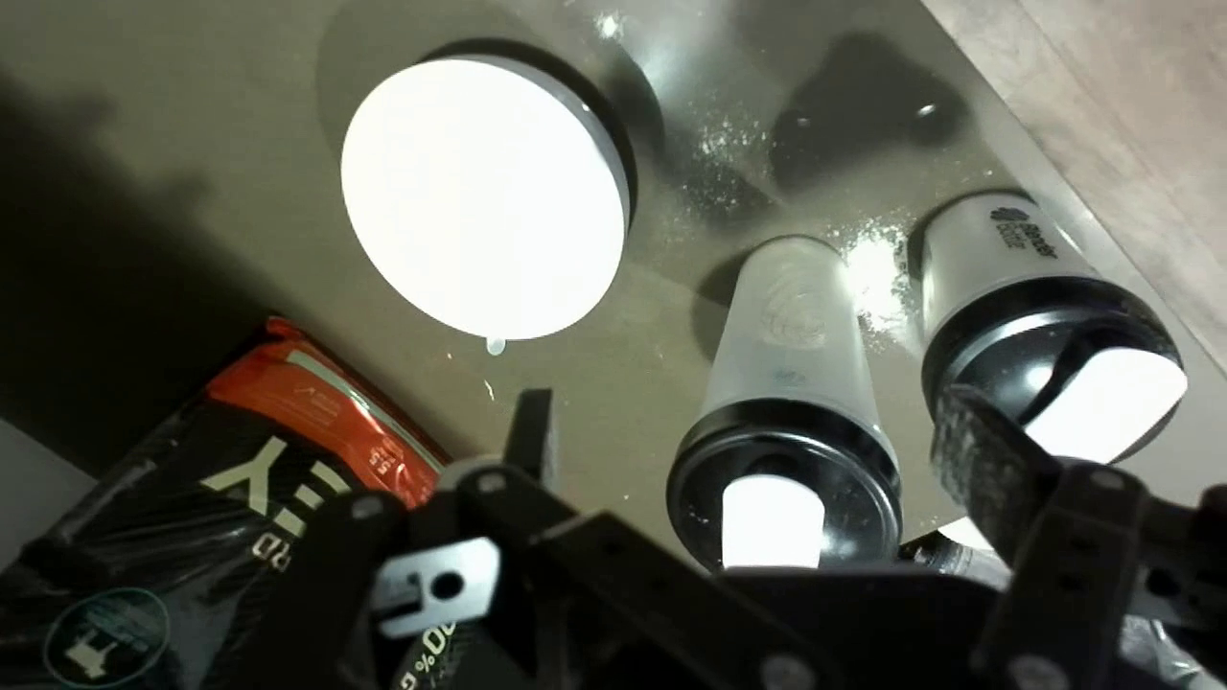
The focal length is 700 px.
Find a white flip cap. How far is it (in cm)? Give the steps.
Location: (773, 506)
Edge pixels: (723, 521), (822, 521)
Size in the image = 822 - 723 = 99 px
Real size ≈ 3.5 cm
Distance = focal length · real size / size in the image = 700 · 3.5 / 99 = 24.7 cm
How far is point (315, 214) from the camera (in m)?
0.497
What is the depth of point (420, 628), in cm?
11.5
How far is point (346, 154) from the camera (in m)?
0.385
